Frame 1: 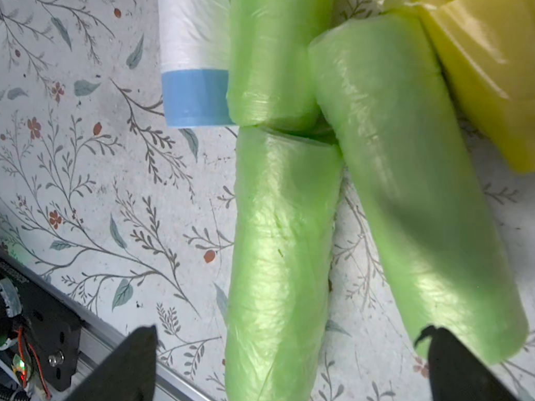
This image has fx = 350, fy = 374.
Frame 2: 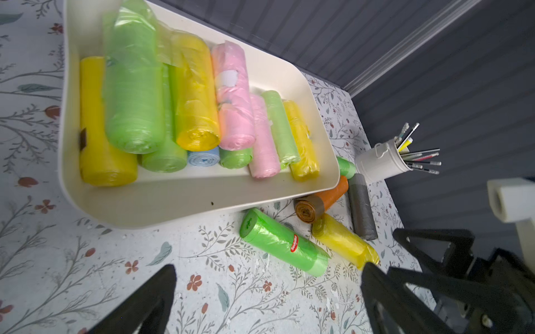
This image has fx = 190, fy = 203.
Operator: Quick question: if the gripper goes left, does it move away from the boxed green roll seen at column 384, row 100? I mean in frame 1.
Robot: Yes.
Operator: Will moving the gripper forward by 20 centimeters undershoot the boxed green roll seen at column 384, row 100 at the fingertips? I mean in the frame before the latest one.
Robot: No.
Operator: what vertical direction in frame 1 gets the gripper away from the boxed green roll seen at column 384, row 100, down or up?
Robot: down
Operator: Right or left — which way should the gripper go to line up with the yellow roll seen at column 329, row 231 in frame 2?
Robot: right
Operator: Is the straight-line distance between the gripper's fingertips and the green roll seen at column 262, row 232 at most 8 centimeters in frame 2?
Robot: No.
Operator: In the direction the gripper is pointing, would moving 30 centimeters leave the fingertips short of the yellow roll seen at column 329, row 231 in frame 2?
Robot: No.
